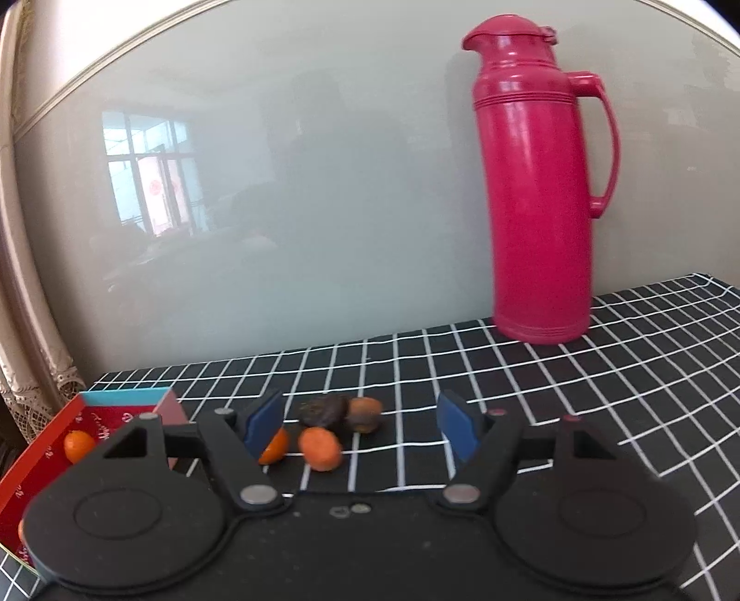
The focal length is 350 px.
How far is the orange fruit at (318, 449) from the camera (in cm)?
27.1
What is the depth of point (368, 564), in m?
0.041
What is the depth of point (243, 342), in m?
0.502
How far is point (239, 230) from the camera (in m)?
0.440
